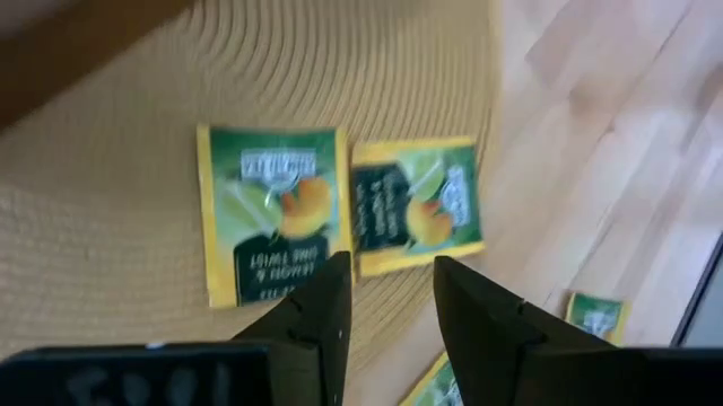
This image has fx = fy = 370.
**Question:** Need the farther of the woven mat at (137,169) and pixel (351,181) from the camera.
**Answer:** pixel (351,181)

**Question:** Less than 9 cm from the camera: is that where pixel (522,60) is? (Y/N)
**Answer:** N

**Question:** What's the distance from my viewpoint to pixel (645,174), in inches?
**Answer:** 11 in

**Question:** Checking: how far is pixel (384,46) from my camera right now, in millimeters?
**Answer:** 185 mm

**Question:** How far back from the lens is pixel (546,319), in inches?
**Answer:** 3 in

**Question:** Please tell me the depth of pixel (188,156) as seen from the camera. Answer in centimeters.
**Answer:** 15 cm

